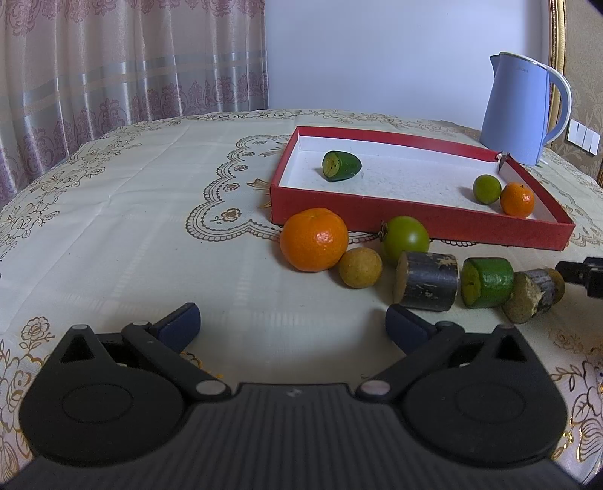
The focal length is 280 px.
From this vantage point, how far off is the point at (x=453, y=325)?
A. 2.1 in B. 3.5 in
B
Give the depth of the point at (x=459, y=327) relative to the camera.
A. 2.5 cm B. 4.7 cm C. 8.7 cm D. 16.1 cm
C
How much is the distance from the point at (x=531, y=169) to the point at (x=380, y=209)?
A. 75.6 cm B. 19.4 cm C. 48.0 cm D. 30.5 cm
C
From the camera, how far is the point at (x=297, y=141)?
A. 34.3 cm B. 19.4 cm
A
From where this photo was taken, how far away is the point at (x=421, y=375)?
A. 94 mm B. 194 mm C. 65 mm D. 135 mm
C
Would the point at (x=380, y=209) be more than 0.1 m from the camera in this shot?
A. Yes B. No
A
